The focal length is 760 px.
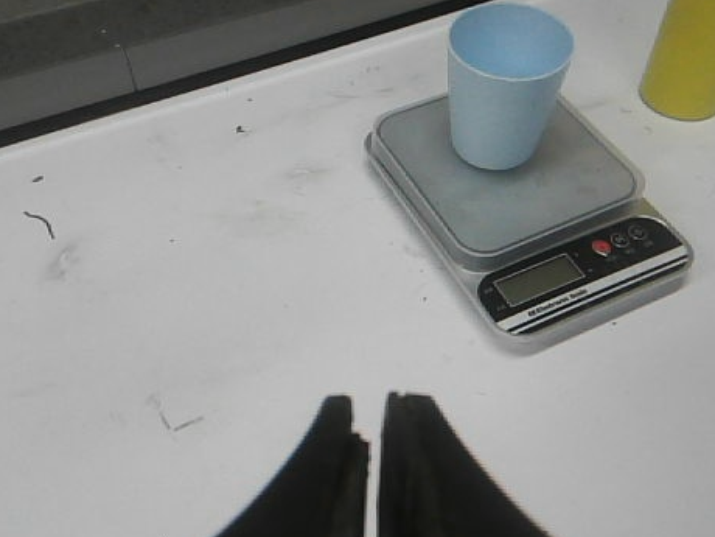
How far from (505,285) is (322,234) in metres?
0.13

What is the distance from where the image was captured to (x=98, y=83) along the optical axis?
1.894ft

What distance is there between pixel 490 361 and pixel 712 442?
5.01 inches

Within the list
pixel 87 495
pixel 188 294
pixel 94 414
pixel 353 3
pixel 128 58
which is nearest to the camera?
pixel 87 495

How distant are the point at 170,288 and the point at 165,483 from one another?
13.1 centimetres

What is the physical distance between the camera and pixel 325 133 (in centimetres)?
58.0

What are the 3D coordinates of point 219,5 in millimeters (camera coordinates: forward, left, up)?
(569, 101, 193)

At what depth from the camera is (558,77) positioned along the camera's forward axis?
436mm

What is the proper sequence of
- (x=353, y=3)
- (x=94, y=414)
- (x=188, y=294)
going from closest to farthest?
(x=94, y=414), (x=188, y=294), (x=353, y=3)

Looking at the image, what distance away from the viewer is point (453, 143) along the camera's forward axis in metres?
0.50

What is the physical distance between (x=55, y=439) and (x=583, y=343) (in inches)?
12.04

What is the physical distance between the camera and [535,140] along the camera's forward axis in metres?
0.48

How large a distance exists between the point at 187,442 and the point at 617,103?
16.30 inches

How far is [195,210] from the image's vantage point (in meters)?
0.53

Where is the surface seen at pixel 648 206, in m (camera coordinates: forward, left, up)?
(0.501, -0.193, 0.041)

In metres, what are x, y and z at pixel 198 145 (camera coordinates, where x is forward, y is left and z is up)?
(0.572, 0.118, 0.091)

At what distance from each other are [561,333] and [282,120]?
0.27 metres

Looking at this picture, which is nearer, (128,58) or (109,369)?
(109,369)

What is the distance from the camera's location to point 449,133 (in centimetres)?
52.1

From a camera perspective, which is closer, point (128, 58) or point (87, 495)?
point (87, 495)

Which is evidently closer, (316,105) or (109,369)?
(109,369)

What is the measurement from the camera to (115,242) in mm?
512

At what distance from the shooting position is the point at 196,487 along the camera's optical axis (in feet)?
1.32
